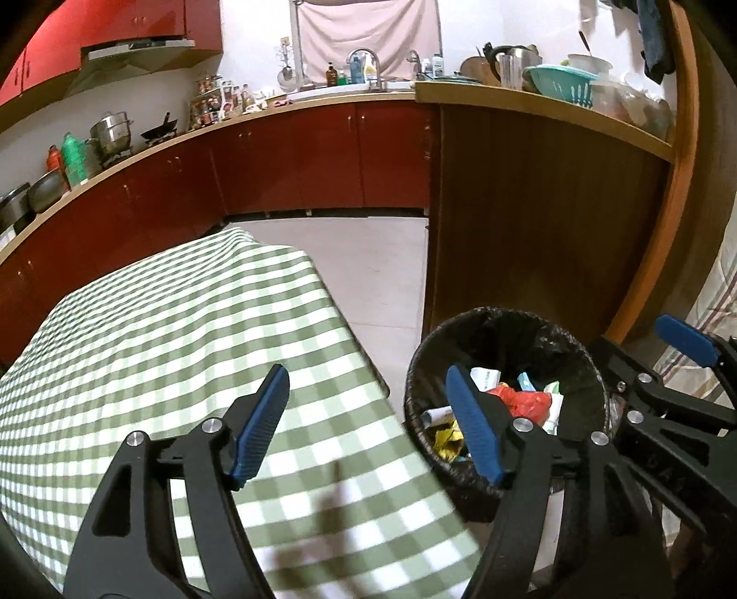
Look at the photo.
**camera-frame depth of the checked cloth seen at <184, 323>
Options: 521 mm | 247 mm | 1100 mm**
247 mm

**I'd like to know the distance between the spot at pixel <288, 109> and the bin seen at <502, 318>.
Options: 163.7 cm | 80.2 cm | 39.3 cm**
163.7 cm

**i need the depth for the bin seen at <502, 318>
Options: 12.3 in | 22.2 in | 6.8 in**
12.3 in

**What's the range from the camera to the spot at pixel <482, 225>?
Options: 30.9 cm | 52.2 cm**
52.2 cm

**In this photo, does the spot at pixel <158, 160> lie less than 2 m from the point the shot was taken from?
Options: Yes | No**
Yes

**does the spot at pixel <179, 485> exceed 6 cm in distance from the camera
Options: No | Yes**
Yes

